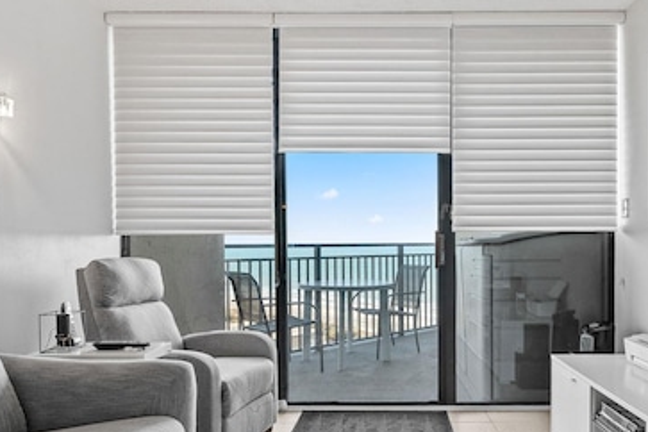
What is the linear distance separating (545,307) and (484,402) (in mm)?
744

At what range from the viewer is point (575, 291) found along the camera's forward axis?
4.26 metres

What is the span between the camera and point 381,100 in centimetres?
424

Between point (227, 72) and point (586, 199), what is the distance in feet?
7.92

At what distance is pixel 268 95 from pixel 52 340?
1916 millimetres

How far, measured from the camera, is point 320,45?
427cm

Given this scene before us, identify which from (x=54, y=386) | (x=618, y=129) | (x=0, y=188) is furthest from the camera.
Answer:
(x=618, y=129)

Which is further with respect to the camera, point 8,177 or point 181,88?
point 181,88

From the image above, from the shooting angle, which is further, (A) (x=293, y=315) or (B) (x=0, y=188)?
(A) (x=293, y=315)

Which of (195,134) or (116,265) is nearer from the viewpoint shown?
(116,265)

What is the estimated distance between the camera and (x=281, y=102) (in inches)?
169

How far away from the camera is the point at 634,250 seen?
12.6 ft

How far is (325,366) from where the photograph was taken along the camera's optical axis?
4.49 meters

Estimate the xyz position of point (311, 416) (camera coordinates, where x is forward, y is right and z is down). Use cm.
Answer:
(417, -8, 127)

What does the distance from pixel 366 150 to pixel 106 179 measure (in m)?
1.64

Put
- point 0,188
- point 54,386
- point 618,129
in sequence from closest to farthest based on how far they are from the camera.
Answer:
point 54,386 < point 0,188 < point 618,129

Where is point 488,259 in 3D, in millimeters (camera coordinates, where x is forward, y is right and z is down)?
(4344, 1095, 292)

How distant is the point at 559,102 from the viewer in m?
4.15

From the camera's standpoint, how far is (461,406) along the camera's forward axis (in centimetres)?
427

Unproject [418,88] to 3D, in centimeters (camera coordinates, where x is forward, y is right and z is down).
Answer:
(423, 60, -80)

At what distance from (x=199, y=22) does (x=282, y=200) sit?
1.21 metres

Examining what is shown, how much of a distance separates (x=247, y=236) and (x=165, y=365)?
195 cm

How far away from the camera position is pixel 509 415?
13.6 feet
